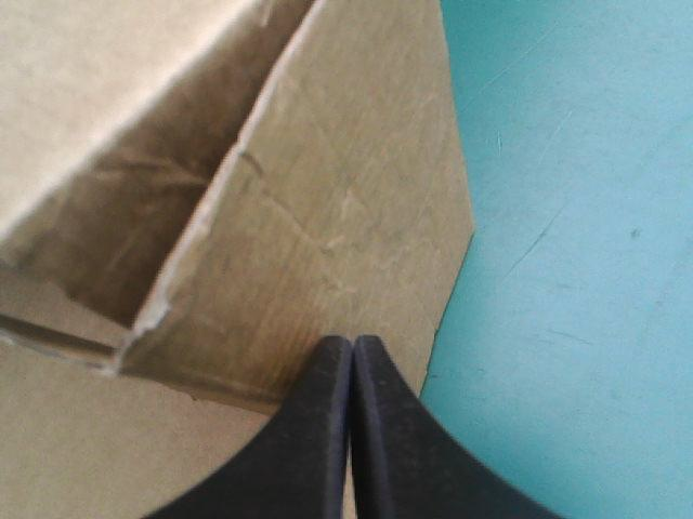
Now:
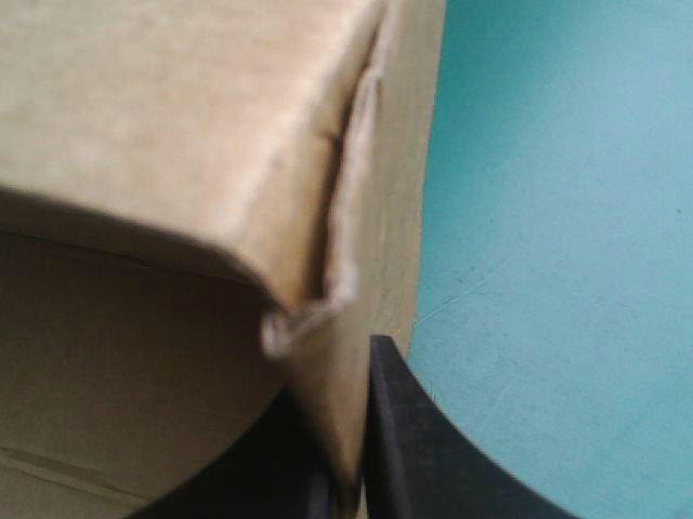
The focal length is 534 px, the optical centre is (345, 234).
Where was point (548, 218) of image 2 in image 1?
out of view
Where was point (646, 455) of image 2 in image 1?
[680, 154]
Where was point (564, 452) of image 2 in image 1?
[605, 166]
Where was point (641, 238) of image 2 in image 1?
out of view
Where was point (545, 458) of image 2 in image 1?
[588, 174]
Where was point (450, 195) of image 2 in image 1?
out of view
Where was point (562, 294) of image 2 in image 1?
[600, 42]
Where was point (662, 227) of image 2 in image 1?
out of view
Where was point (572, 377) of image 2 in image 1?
[610, 108]
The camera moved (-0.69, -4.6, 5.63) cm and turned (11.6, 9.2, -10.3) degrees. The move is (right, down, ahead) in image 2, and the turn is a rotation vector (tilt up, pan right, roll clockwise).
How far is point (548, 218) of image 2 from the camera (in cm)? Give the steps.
Match in image 1: out of view, so can't triangulate
Depth by eye ≈ 26.8 cm
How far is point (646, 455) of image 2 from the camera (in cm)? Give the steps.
Match in image 1: (680, 154)
Lens distortion: small
With the camera's turn undone = (680, 154) rotated by (-11.6, -9.2, 10.3) degrees = (570, 313)
Shift in y = 313 - 455 = -142 px
Pixels from centre = 313 - 234 = 79 px
Depth = (focal length · move down - pixels from centre · move ahead) / shift = (534 · (-4.6) - 79 · 5.63) / (-142) = (-2456.4 - 444.77) / (-142) = -2901.17 / (-142) = 20.4 cm
